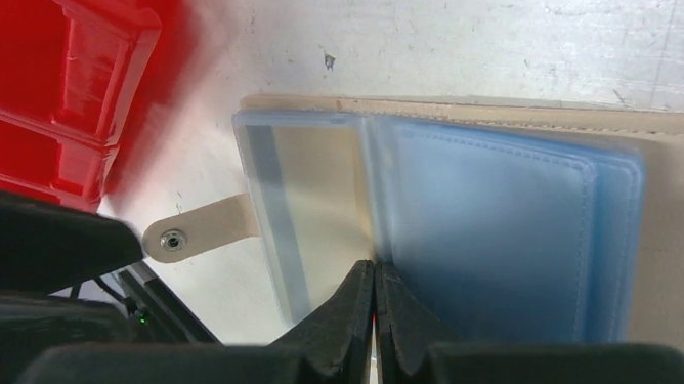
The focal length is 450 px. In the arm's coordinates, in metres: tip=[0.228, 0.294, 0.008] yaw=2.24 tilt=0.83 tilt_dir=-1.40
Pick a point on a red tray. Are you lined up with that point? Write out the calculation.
Red tray: at (17, 59)
Where the gripper would land, going straight down: (385, 263)
Gap right in the image ≈ -0.205 m
Gap up in the image ≈ 0.049 m
Image right, in the arm's axes = (cos(yaw), sin(yaw)) = (cos(2.24), sin(2.24)) = (-0.620, 0.784)
Image up, in the arm's axes = (-sin(yaw), cos(yaw)) = (-0.784, -0.620)
Move = gap right · image right + gap up · image up = -0.205 · (-0.620, 0.784) + 0.049 · (-0.784, -0.620) = (0.089, -0.191) m
Target = tip + move = (0.228, 0.294) + (0.089, -0.191) = (0.317, 0.103) m
Distance to move = √(0.089² + (-0.191)²) = 0.211 m
Lined up (within 0.02 m)? 0.211 ≥ 0.02, so no
